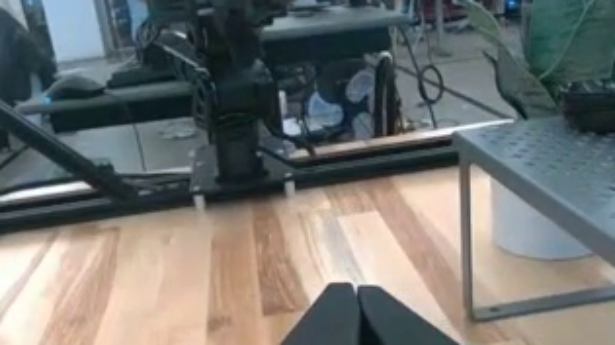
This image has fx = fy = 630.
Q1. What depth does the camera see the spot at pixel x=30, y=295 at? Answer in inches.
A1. 22.3 inches

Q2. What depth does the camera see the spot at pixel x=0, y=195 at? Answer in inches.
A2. 32.5 inches

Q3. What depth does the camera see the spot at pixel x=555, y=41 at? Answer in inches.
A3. 18.6 inches

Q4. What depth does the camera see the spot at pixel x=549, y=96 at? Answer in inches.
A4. 18.8 inches

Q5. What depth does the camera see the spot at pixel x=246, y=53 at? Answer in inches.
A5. 28.0 inches

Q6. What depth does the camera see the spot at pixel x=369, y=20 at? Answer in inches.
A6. 51.1 inches

